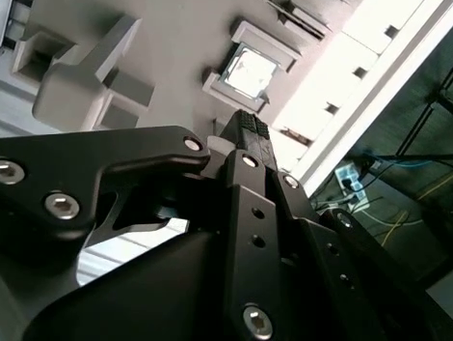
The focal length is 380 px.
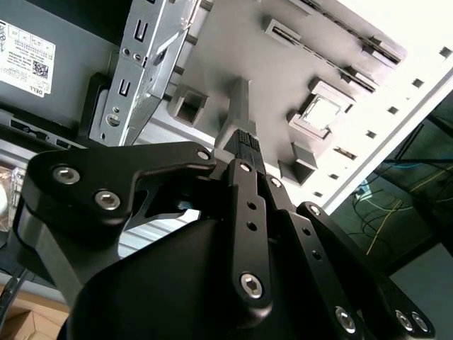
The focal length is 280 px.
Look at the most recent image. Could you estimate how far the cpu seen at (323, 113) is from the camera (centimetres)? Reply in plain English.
Roughly 34.6 centimetres.
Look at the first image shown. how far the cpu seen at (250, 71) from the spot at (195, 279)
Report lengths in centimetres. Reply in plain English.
My estimate is 25.4 centimetres.
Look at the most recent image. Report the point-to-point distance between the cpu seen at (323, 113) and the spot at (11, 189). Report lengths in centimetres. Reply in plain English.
It comes to 49.5 centimetres.
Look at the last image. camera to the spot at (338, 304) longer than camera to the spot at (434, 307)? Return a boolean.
false
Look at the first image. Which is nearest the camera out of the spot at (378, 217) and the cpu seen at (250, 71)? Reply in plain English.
Closer: the cpu seen at (250, 71)
